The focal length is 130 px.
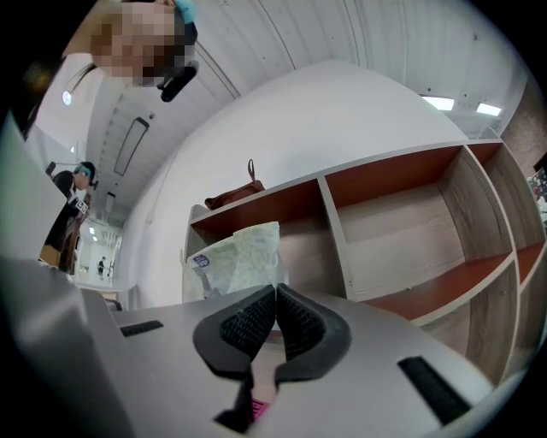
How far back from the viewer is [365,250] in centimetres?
22.7

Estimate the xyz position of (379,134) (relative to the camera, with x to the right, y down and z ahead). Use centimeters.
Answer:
(33.0, -26.0, 29.5)

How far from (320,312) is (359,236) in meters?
0.24

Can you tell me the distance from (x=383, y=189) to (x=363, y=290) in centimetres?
20.6

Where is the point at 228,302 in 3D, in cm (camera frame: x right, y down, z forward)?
(-2.8, 5.3, 7.0)

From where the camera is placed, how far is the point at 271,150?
0.46 metres

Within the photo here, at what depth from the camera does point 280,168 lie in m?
0.40

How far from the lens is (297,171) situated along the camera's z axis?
1.210 feet

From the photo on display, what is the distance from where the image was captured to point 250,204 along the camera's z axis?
229 millimetres

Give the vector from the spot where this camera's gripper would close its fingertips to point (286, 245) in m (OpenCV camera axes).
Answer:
(0.037, 0.014, 0.198)

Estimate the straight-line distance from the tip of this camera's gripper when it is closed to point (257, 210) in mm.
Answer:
162

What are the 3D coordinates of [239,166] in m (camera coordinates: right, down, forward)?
(-0.147, -0.219, 0.517)

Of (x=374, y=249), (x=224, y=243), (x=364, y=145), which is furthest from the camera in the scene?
(x=364, y=145)

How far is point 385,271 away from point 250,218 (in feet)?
0.99

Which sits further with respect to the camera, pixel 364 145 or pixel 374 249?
pixel 364 145

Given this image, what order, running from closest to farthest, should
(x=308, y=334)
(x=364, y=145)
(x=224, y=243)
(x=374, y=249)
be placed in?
(x=308, y=334) → (x=224, y=243) → (x=374, y=249) → (x=364, y=145)

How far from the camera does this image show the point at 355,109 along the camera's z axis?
0.37 metres

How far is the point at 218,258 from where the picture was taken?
156 millimetres

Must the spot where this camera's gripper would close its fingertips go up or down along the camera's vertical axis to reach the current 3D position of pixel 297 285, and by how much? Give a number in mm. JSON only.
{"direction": "down", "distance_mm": 94}

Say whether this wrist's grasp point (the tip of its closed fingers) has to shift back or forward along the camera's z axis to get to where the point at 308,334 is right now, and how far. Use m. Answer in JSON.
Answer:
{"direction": "back", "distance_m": 0.043}

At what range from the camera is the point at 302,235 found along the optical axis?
0.974 feet

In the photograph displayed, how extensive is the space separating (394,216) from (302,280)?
0.24m

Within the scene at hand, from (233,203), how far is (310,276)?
218 mm

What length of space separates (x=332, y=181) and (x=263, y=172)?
293mm

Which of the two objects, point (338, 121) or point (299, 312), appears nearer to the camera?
point (299, 312)

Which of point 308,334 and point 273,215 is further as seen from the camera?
point 273,215

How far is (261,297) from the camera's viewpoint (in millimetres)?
82
